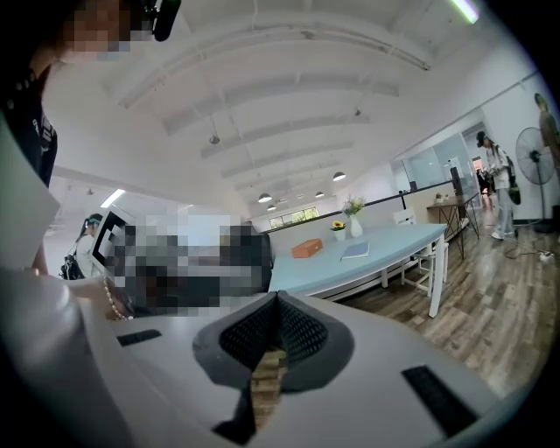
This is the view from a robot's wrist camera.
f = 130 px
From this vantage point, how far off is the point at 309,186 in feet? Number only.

22.1

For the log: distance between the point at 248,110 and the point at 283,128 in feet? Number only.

4.0

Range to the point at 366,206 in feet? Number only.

4.4

